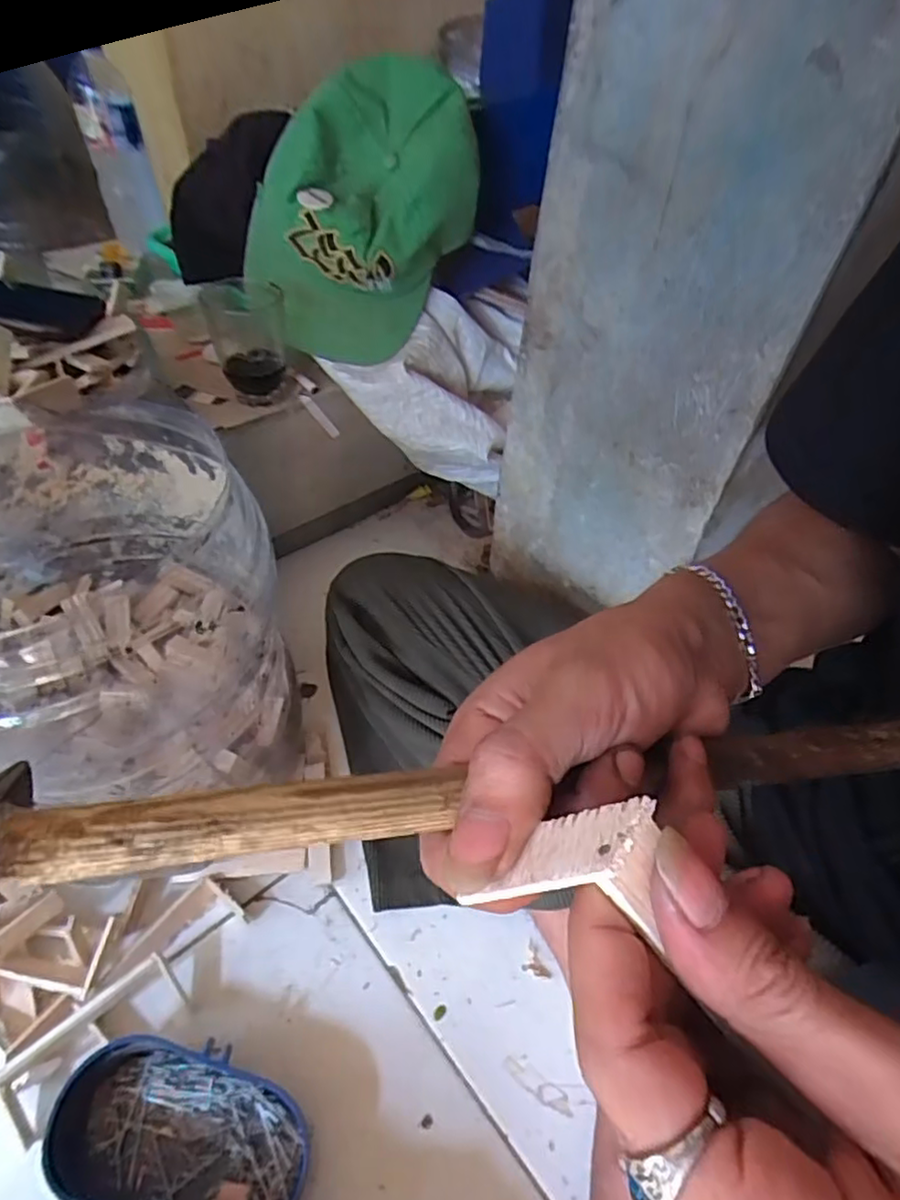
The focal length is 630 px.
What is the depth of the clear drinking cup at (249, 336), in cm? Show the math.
Endpoints: (235, 281), (254, 406)
True size ≈ 12.1 cm
Size in the image = √((254 − 235)² + (406 − 281)²) = 126 px
Depth = focal length × true size ÷ size in the image = 630 × 12.1 ÷ 126 = 60.5 cm
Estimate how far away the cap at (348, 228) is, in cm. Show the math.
Endpoints: (368, 57), (368, 366)
True size ≈ 28.7 cm
Size in the image = 366 − 57 = 309 px
Depth = focal length × true size ÷ size in the image = 630 × 28.7 ÷ 309 = 58.5 cm
